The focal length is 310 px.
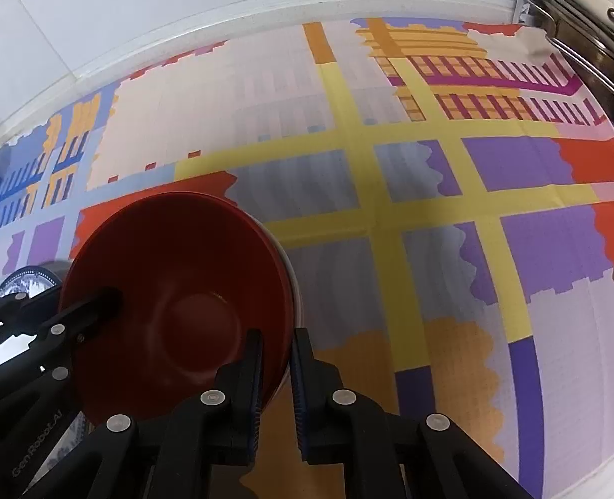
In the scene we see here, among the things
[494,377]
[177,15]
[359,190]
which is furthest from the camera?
[177,15]

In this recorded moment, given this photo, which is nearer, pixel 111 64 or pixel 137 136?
pixel 137 136

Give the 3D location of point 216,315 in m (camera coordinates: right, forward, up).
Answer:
(-0.049, 0.162, -0.036)

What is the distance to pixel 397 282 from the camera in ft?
0.649

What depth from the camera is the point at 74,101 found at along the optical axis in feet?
1.114

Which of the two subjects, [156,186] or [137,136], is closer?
[156,186]

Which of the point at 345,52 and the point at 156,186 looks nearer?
the point at 156,186

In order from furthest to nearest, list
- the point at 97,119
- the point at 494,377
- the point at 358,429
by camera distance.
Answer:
the point at 97,119, the point at 494,377, the point at 358,429

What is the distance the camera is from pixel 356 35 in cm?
31.7

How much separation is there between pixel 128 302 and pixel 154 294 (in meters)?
0.016

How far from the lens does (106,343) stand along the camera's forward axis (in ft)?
0.426

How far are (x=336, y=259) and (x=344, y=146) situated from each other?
3.98 inches

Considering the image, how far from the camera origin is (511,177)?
0.222m

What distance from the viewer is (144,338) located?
0.488 ft

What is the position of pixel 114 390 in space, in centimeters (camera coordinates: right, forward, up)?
(-9.3, 11.8, -7.0)

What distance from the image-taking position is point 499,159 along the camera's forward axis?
230mm

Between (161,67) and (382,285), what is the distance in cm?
38.0

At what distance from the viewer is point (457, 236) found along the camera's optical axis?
0.677 ft

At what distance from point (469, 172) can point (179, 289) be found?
234 millimetres

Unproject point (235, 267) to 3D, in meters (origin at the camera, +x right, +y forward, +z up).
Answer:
(-0.035, 0.149, -0.009)

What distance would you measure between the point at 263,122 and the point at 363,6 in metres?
0.241

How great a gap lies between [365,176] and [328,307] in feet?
0.348

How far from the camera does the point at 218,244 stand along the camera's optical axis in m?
0.146
